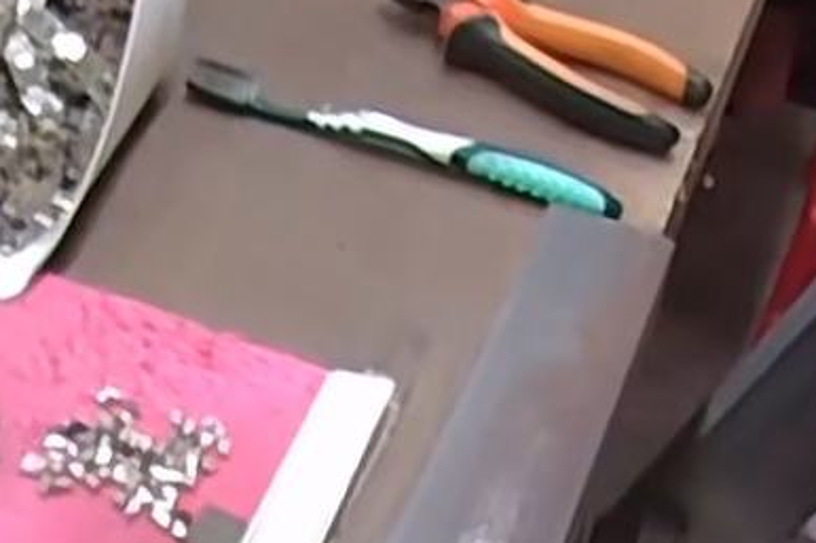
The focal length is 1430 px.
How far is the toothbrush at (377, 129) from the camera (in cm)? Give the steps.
Edge pixels: (187, 76), (621, 208)
Physical size across the view ≈ 18.8 cm
Size in pixels = √((621 - 187)² + (208 - 76)²) = 454 px
Distance = focal length · physical size / size in pixels = 1430 · 18.8 / 454 = 59.2 cm
